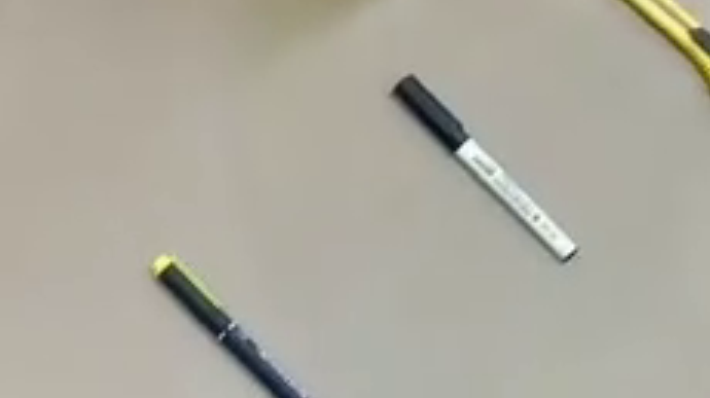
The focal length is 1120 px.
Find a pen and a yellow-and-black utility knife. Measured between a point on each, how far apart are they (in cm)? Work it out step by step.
Pen: at (415, 94), depth: about 62.3 cm
Yellow-and-black utility knife: at (668, 16), depth: about 72.1 cm
Difference across the image: about 18.0 cm
Depth difference = 72.1 - 62.3 = 9.8 cm
Straight-line distance = sqrt(difference across the image^2 + depth difference^2) = sqrt(18.0^2 + 9.8^2) = 20.5 cm
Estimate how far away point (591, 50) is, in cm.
69.4
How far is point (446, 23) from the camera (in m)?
0.67
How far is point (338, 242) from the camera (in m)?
0.57
